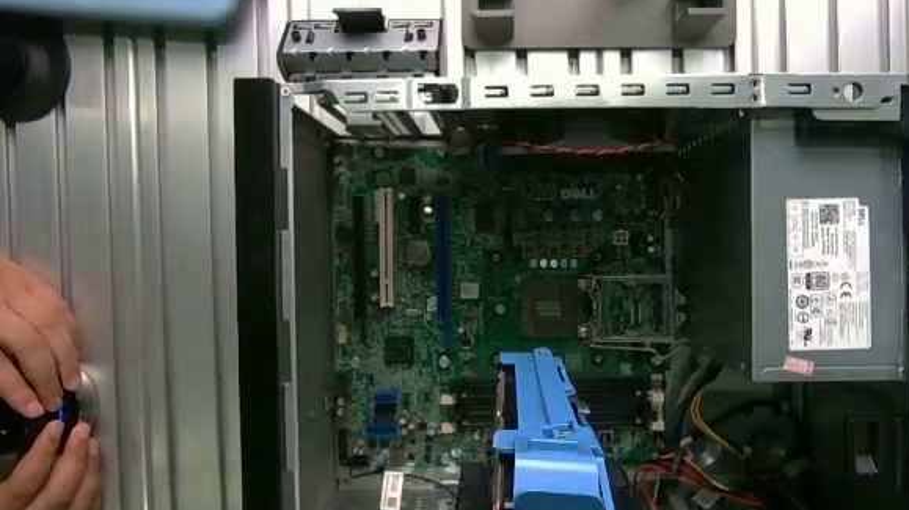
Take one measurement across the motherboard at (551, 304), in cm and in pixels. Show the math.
Real size: about 24.5 cm
Edges: (337, 306), (676, 303)
Size in the image = sqrt((676 - 337)^2 + (306 - 303)^2) = 339 px
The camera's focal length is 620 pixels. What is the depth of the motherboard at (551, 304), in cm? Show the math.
Depth = focal length * real size / size in the image = 620 * 24.5 / 339 = 44.8 cm
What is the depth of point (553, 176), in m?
0.45
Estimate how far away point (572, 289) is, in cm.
45.4
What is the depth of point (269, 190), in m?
0.30
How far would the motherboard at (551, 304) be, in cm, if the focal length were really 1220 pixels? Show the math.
Depth = focal length * real size / size in the image = 1220 * 24.5 / 339 = 88.2 cm
